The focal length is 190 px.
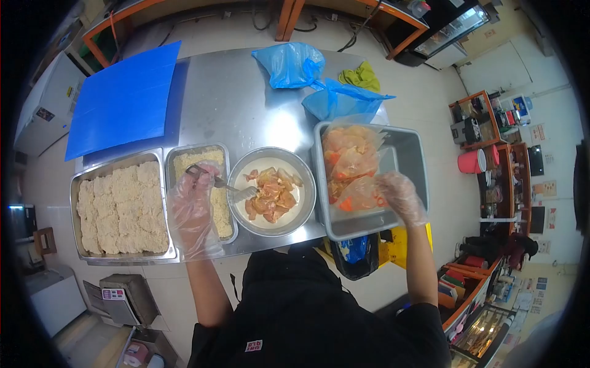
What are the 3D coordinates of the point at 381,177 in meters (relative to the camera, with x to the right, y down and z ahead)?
(0.199, -0.022, 0.433)

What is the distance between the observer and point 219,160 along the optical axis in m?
0.561

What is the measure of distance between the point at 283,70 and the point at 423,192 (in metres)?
0.698

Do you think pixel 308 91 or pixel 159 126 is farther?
pixel 308 91

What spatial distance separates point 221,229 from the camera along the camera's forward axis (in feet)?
1.769

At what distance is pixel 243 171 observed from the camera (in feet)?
1.777

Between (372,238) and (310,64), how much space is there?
1.038m

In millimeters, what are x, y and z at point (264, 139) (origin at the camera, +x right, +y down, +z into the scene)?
(-120, -160, 617)

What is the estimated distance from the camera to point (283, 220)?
0.554 meters

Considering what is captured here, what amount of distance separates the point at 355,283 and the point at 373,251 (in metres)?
0.980

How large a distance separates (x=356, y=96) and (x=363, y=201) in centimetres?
30.9

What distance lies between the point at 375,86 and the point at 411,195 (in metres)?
0.630

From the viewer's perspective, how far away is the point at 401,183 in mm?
397

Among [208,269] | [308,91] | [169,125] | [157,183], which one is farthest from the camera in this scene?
[308,91]

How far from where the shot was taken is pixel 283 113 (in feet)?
2.116

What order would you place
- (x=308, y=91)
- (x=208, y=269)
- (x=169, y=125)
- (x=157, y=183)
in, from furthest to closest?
1. (x=308, y=91)
2. (x=169, y=125)
3. (x=157, y=183)
4. (x=208, y=269)

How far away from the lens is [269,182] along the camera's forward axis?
0.552 metres

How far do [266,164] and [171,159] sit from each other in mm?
317

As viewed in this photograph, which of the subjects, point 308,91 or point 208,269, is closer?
point 208,269

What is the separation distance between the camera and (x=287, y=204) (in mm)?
549

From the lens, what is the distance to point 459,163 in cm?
240.9

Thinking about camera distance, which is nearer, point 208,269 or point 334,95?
point 208,269

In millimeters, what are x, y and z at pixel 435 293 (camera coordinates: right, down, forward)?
(339, 269, 325)
